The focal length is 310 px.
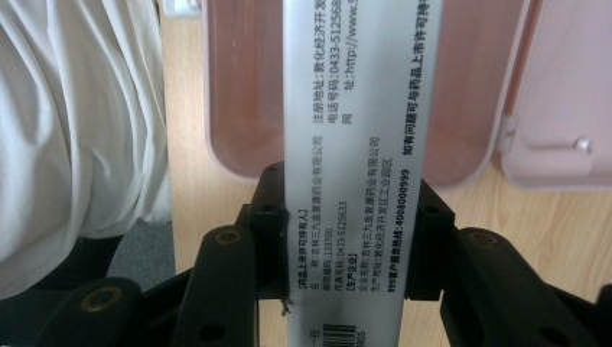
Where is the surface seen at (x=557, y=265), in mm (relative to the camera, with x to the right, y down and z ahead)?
(285, 104, 352)

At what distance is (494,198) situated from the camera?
1.060 feet

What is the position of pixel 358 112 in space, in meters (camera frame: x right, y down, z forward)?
(0.011, -0.013, 0.065)

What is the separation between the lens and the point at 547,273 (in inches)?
14.02

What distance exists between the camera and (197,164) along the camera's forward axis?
30.7 centimetres

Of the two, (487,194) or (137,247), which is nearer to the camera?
(487,194)

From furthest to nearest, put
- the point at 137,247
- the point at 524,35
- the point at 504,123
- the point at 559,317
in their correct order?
the point at 137,247 > the point at 504,123 > the point at 524,35 > the point at 559,317

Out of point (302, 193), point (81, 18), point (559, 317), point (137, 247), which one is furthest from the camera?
point (137, 247)

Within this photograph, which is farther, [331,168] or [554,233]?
[554,233]

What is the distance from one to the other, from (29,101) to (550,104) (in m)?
0.435

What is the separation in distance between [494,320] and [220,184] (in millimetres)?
287

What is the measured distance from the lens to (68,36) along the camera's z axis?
23.8cm

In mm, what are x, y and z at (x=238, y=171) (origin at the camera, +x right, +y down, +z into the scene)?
(-37, -1, 176)

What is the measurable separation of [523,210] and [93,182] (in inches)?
17.22

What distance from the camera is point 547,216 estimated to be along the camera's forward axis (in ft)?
1.086

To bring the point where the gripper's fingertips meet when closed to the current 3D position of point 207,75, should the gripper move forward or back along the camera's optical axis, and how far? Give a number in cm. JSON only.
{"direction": "forward", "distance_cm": 4.9}

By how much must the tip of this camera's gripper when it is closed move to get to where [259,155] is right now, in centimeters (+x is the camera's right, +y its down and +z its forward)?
(-3.8, -1.8, 8.7)

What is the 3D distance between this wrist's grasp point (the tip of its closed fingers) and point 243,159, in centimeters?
8.7

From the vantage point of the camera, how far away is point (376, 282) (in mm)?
78

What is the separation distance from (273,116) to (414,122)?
0.222 m

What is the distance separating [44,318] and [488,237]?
479 millimetres

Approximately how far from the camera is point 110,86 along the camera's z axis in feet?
0.903

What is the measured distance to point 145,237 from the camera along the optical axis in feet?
3.371

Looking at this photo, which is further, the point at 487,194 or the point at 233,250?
the point at 487,194

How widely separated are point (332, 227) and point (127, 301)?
43 mm

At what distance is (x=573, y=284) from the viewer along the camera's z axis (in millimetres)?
361

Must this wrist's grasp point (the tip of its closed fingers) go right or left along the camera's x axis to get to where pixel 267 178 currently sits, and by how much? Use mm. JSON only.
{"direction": "left", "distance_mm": 20}
